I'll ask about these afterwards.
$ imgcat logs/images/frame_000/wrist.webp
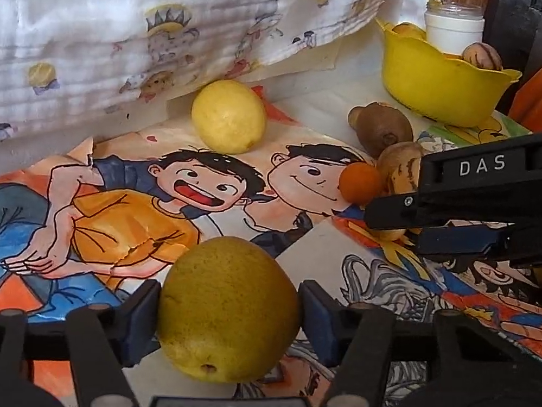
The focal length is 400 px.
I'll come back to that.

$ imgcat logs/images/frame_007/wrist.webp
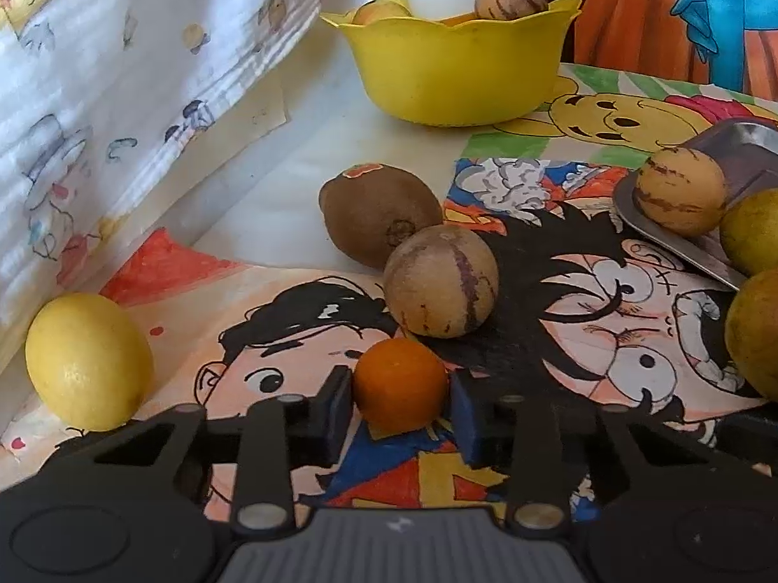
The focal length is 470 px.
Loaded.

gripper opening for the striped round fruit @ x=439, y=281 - 0.047 m
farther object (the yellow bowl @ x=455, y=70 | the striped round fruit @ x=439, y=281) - the yellow bowl
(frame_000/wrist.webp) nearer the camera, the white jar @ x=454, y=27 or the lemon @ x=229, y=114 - the lemon
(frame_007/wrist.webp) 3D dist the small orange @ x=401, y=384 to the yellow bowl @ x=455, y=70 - 0.250 m
